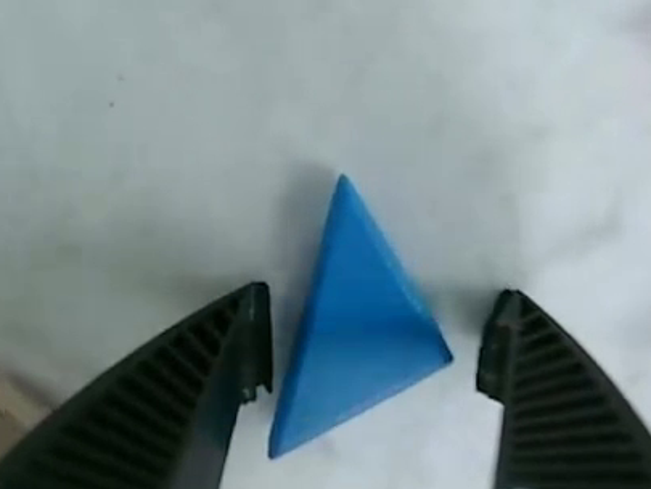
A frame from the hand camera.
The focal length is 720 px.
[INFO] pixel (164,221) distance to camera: 116 millimeters
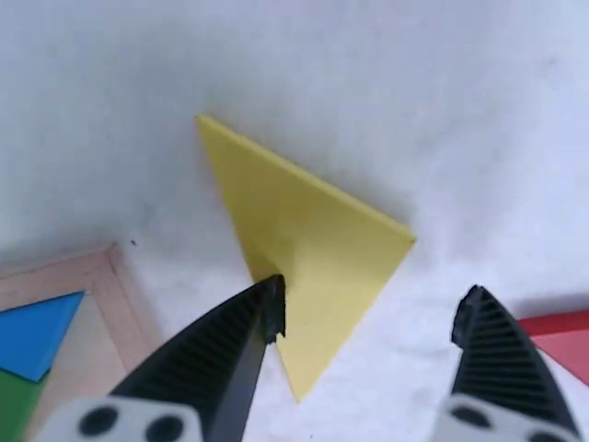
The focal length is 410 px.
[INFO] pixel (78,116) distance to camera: 103 millimeters
